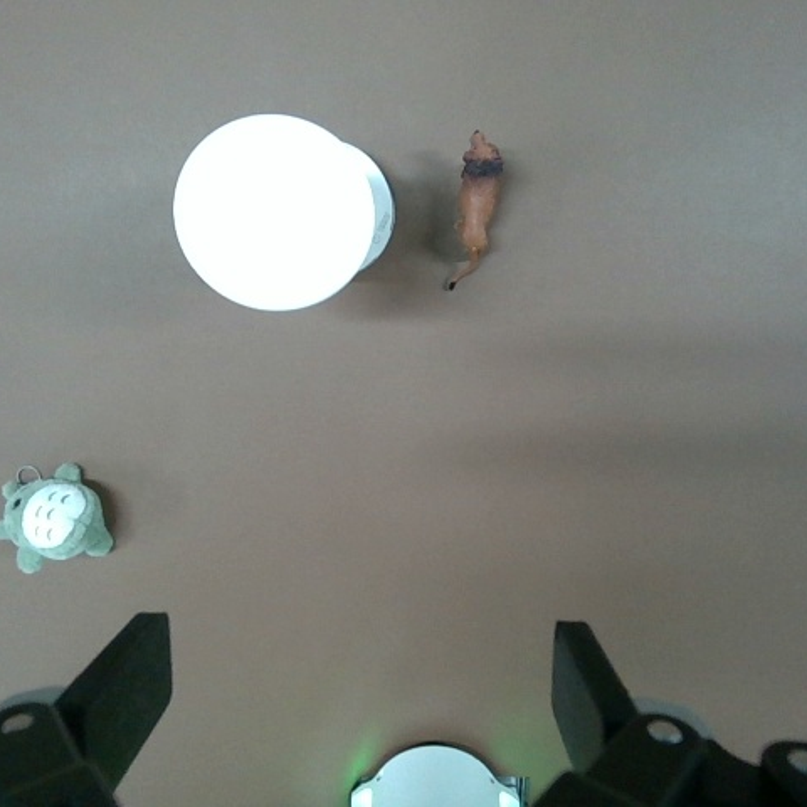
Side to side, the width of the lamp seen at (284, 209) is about 0.114 m.
